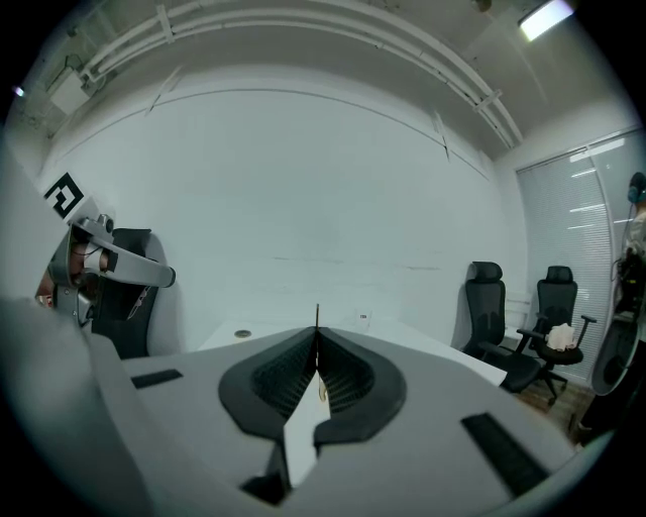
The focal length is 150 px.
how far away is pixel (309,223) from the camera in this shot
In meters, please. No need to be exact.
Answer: 0.71 m.
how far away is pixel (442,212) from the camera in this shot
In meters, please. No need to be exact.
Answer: 0.90 m.
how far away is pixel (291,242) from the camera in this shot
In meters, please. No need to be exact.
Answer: 0.69 m.
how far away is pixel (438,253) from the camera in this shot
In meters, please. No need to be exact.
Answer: 0.88 m.
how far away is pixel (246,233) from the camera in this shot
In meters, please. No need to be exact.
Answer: 0.65 m.
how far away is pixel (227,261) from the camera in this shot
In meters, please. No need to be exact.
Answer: 0.63 m.
